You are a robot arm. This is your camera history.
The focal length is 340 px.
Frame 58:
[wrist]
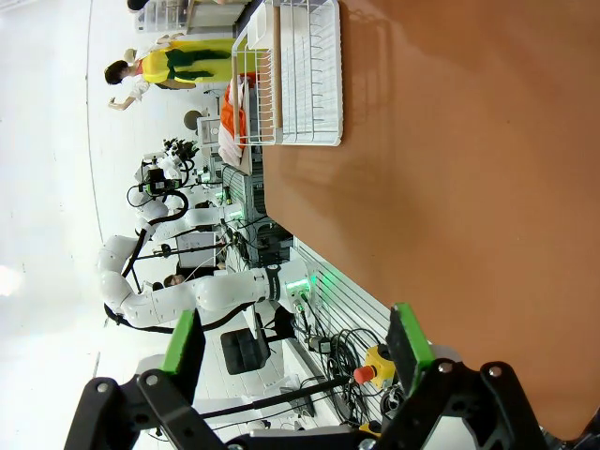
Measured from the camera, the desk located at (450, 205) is 420 mm away.
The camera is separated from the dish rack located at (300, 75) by 784 mm.
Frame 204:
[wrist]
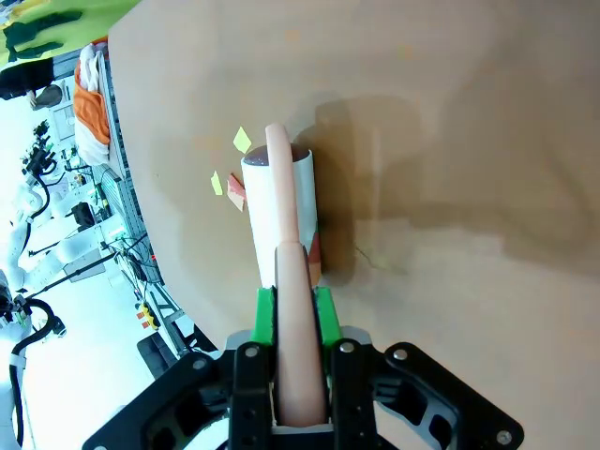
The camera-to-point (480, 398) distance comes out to 80 mm.
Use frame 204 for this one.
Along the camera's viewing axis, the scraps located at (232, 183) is 307 mm out.
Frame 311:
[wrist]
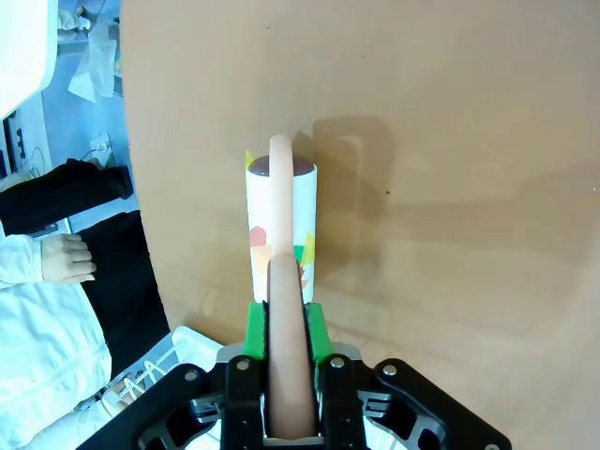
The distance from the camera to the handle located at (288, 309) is 129 mm.
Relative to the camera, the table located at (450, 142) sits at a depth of 173 mm.
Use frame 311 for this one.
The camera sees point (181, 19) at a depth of 228 mm.
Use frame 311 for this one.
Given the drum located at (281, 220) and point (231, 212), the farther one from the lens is point (231, 212).
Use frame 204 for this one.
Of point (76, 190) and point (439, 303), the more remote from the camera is point (76, 190).
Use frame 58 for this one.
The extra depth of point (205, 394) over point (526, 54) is 2846 mm.
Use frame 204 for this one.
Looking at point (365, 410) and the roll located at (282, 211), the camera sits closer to point (365, 410).
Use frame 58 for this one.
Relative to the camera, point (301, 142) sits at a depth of 846 mm.
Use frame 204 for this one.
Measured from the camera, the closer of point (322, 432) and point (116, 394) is point (322, 432).
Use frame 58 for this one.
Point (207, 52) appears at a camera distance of 2538 mm.
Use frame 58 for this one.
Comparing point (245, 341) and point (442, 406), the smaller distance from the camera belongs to point (442, 406).
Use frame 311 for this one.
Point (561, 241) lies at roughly 157 mm from the camera.
